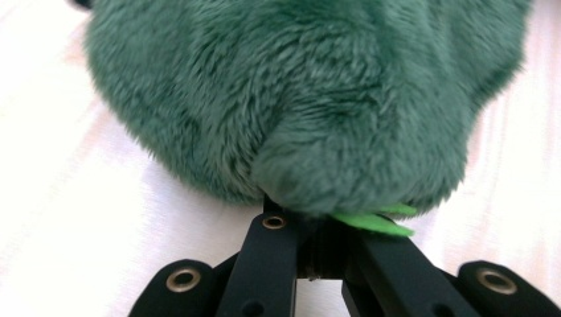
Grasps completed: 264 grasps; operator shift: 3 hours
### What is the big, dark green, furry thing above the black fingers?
It looks like part of a plush toy.

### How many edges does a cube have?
Twelve edges

### Distance of pixel x=106, y=172 from the lens? Use cm.
11.0

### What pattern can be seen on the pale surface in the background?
Faint wood-like grain

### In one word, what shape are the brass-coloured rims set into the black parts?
Round

### Is distance camera to pixel x=123, y=49 smaller than 3.9 cm? Reply YES or NO.
NO

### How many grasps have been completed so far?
So far, 264 grasps have been completed.

